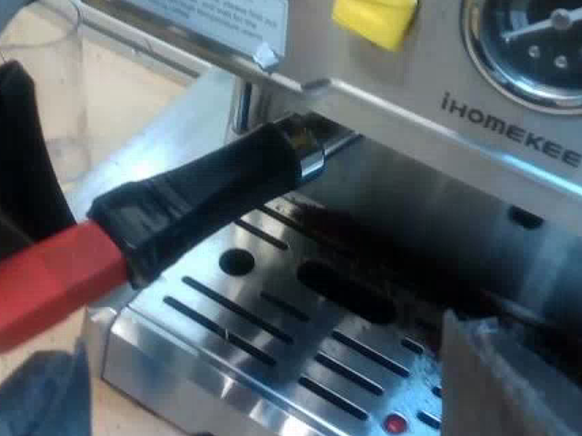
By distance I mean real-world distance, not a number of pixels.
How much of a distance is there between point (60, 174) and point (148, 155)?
0.077m

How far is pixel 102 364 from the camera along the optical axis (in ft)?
1.376

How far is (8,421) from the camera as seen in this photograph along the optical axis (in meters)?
0.089

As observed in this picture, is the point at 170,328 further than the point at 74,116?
No

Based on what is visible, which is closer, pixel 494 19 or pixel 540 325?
pixel 494 19

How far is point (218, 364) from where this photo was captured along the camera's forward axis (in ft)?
1.285

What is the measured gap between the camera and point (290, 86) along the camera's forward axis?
0.259 metres

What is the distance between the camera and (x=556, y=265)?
1.323 ft

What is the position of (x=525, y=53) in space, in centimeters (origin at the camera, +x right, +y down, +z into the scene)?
(5.8, -4.1, 21.0)

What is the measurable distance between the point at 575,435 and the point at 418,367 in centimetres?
32.1

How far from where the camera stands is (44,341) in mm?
451

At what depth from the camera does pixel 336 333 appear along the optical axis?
0.410m

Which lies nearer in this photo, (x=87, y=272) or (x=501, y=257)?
(x=87, y=272)

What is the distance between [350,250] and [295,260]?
0.100 ft

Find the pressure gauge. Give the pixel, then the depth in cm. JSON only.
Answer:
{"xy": [560, 18], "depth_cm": 20.1}

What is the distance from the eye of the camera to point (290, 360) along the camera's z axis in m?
0.396

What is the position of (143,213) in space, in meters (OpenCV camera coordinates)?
(-0.051, -0.001, 0.285)

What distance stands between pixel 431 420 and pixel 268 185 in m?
0.143

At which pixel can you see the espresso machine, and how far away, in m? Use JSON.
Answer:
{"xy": [445, 38], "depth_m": 0.219}
